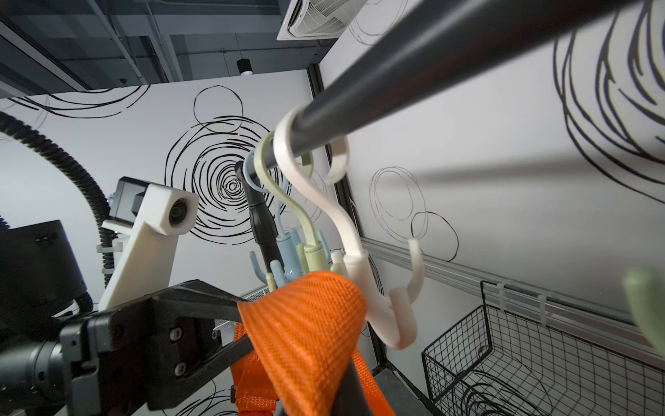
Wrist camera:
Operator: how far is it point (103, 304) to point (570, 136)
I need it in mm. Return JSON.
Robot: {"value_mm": 466}
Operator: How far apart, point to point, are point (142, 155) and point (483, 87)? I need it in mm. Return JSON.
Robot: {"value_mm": 692}
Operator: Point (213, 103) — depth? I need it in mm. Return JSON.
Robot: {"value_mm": 602}
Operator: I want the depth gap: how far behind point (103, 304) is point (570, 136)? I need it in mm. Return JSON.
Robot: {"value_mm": 120}
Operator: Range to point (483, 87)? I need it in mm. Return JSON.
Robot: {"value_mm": 332}
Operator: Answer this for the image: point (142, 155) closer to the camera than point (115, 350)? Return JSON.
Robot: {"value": false}
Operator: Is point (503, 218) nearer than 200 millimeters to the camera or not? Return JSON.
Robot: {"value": false}
